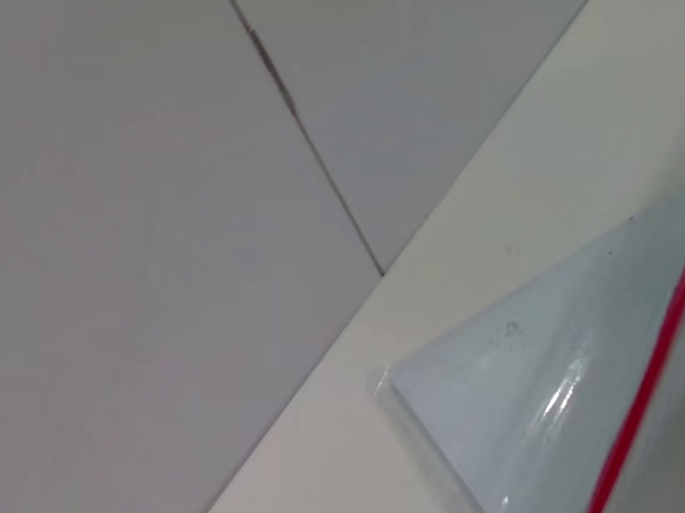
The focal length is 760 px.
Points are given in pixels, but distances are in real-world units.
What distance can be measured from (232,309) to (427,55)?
216 millimetres

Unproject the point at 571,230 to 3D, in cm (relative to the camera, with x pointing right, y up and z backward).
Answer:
(13.7, 1.5, -45.9)

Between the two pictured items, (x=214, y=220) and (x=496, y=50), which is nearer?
(x=214, y=220)

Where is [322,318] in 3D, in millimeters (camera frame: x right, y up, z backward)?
(-11, -35, -426)

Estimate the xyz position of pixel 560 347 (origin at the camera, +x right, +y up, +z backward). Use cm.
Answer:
(11.9, -5.0, -41.7)

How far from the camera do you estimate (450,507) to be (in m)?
0.371

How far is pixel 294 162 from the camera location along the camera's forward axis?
0.405m

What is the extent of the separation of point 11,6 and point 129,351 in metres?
0.146

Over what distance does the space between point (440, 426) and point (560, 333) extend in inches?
3.40

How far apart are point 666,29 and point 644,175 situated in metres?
0.184

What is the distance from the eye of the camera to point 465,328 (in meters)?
0.440

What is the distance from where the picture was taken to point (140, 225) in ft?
1.117

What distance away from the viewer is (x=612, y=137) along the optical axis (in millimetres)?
508

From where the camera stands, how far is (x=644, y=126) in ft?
1.641

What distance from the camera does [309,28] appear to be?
16.09 inches

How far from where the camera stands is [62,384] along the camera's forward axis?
12.40 inches

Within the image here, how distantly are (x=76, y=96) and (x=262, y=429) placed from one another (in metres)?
0.190

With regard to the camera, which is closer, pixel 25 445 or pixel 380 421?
pixel 25 445

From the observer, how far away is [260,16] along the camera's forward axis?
1.262 feet

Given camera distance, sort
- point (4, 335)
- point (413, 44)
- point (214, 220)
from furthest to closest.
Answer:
point (413, 44), point (214, 220), point (4, 335)

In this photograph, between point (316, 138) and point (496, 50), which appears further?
point (496, 50)

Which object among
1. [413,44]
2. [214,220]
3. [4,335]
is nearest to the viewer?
[4,335]

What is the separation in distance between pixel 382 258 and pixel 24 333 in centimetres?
22.6
